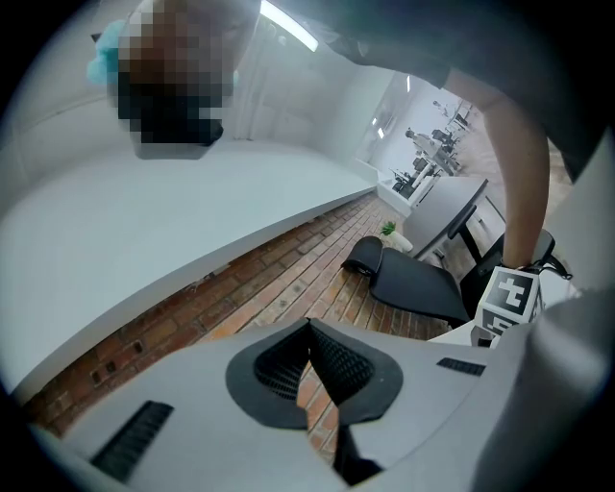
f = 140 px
Locate a brick-pattern floor and estimate the distance from the camera (cm).
(240, 298), 43 cm

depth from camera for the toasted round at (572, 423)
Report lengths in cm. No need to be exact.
Not in this picture

